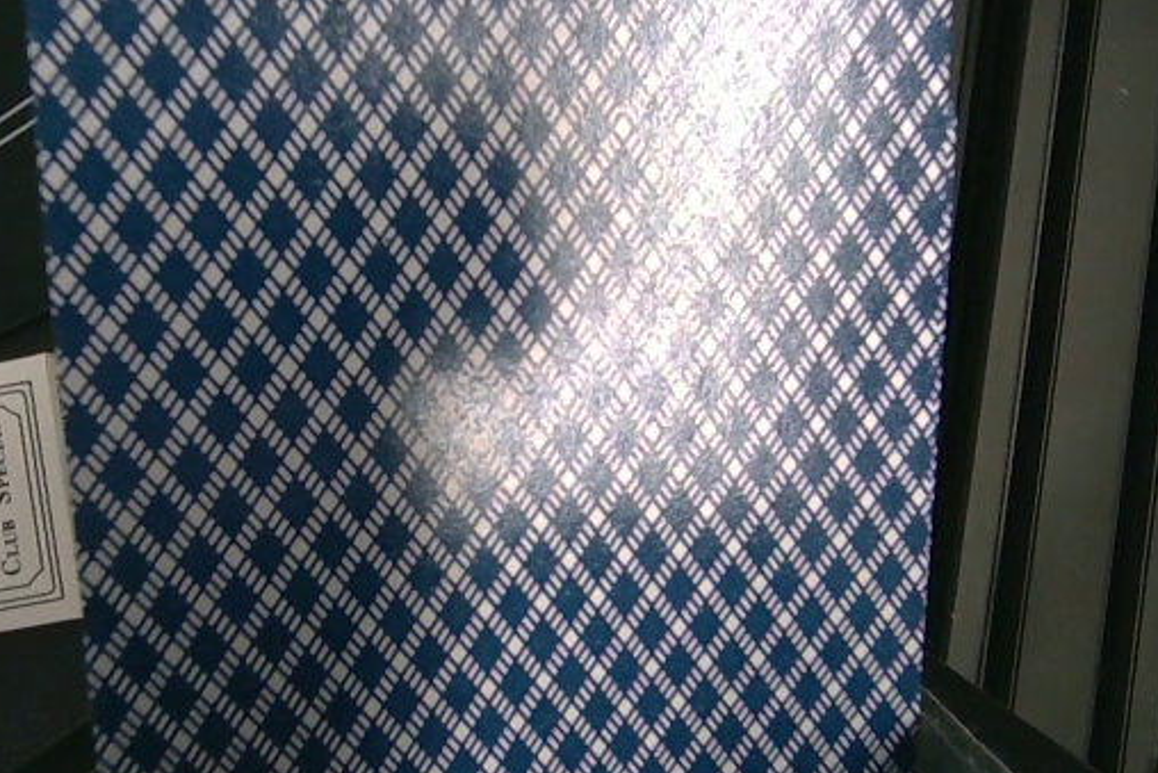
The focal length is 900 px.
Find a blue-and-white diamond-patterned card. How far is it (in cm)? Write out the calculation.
Position in the image: (498, 249)
Opposite edges: (61, 393), (937, 399)
Apparent size = sqrt((937 - 61)^2 + (399 - 393)^2) = 876 px
Physical size ≈ 6.2 cm
Distance from the camera = focal length * physical size / apparent size = 900 * 6.2 / 876 = 6.4 cm
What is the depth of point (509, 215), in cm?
6.0
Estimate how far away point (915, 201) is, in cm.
6.7
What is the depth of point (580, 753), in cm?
6.7
